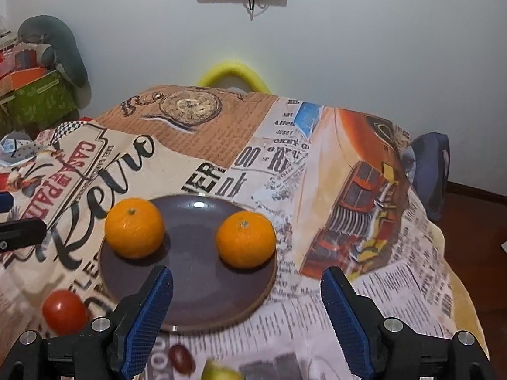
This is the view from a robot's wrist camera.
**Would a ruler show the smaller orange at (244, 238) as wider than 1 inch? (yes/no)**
Yes.

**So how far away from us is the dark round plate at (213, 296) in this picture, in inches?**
Approximately 10.1 inches.

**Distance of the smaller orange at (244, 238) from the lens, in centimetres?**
Approximately 26.7 centimetres.

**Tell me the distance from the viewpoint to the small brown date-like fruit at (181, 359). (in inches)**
Approximately 7.7 inches.

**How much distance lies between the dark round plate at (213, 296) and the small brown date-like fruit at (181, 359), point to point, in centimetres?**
Approximately 7.6 centimetres.

